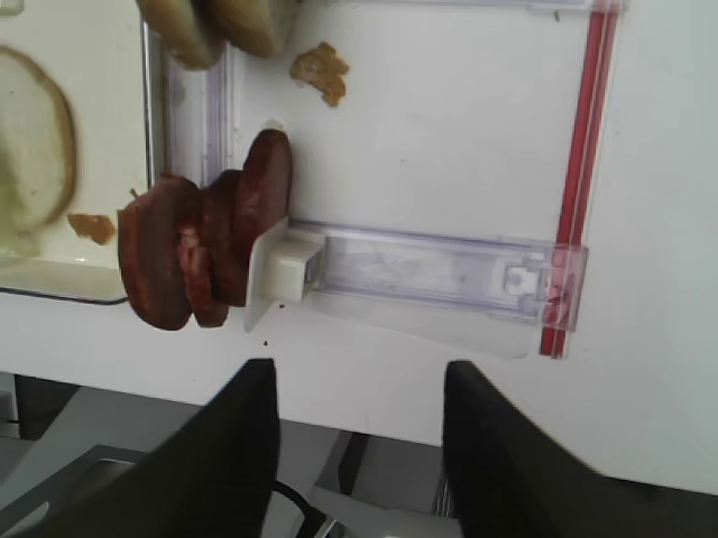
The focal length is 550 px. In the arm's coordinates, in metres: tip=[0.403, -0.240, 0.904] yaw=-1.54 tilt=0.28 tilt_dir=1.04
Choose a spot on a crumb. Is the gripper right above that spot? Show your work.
Crumb: pixel (319, 70)
Spot straight below the gripper: (432, 256)
Offset right in the picture ≈ -0.052 m
Offset up in the picture ≈ 0.083 m
Picture right, in the arm's axes = (cos(yaw), sin(yaw)) = (cos(-1.54), sin(-1.54)) = (0.031, -1.000)
Picture up, in the arm's axes = (-sin(yaw), cos(yaw)) = (1.000, 0.031)
Move = offset right × picture right + offset up × picture up = -0.052 × (0.031, -1.000) + 0.083 × (1.000, 0.031) = (0.081, 0.055) m
Goal = tip + move = (0.403, -0.240) + (0.081, 0.055) = (0.484, -0.185) m
Distance to move = √(0.081² + 0.055²) = 0.098 m
Lined up (within 0.02 m)? 0.098 ≥ 0.02, so no
